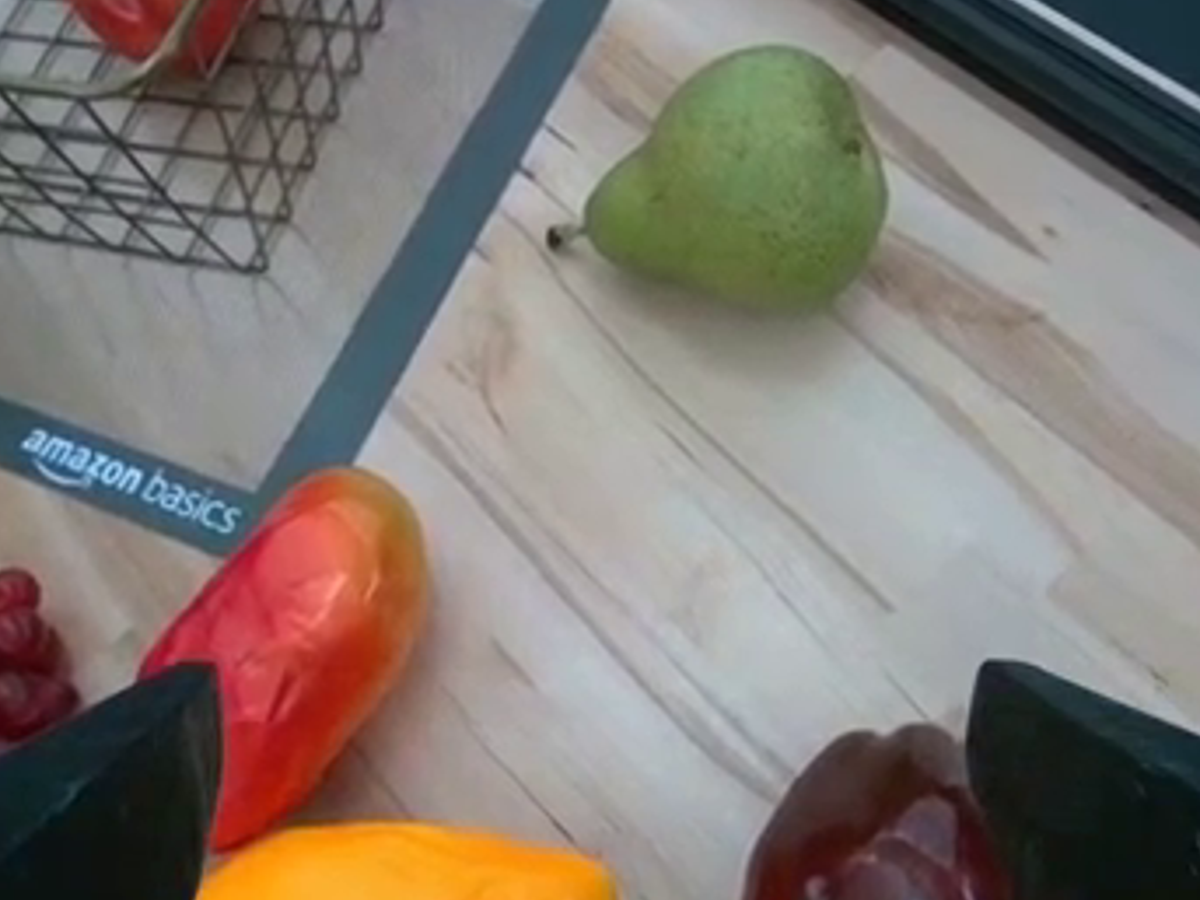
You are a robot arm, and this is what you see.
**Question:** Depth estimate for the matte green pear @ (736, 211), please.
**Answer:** 0.341 m

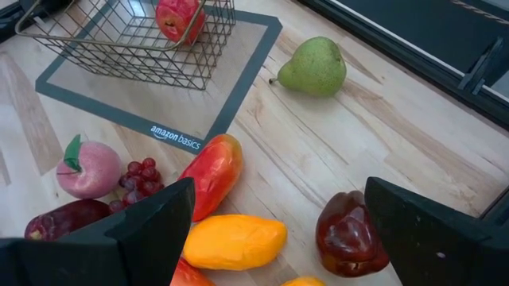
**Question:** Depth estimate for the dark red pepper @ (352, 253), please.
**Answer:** 0.235 m

